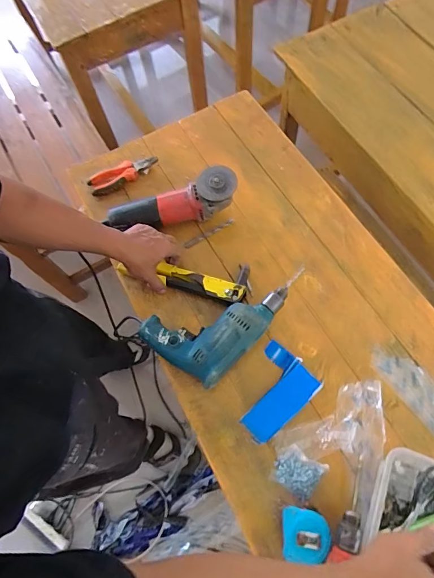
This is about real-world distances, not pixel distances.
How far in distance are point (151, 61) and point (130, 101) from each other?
594 mm

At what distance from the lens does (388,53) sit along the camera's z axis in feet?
2.990

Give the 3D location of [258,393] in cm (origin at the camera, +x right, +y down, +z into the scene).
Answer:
(7.0, 17.5, 63.8)

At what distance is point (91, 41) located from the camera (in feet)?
3.517

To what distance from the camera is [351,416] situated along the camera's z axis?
612 millimetres

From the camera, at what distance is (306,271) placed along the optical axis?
0.720 m

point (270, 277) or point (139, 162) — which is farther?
point (139, 162)

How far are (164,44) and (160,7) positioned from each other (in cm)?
108.1

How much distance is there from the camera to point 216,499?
121.0 cm

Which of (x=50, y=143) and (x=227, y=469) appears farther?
(x=50, y=143)

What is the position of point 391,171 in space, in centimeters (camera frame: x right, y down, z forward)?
(35.7, -24.0, 77.5)

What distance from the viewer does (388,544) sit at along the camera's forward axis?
418 millimetres

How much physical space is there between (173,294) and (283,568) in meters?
0.454

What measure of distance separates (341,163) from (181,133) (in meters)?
0.410

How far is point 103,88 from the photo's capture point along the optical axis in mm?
1724

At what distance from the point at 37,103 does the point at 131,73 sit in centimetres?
108.7

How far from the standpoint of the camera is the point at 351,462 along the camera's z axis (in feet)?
1.914

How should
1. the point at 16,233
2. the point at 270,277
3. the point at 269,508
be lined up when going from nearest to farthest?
the point at 16,233
the point at 269,508
the point at 270,277

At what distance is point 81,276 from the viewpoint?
140.7cm

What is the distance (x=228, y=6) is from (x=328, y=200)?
1.960 metres

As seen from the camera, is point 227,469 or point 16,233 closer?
point 16,233

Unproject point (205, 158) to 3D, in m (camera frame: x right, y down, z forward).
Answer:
(-0.026, -0.291, 0.848)

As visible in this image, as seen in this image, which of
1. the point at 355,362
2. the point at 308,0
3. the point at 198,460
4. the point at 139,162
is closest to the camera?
the point at 355,362
